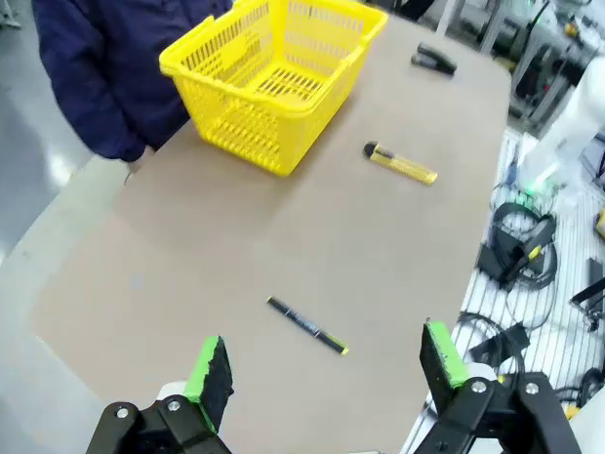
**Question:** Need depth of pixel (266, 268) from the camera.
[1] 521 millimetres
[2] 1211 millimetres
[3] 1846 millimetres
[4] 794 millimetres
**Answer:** 1

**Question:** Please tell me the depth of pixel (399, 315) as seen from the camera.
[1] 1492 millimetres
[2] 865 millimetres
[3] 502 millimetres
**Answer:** 3

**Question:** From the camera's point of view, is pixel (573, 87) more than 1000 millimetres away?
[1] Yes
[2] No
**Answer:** 1

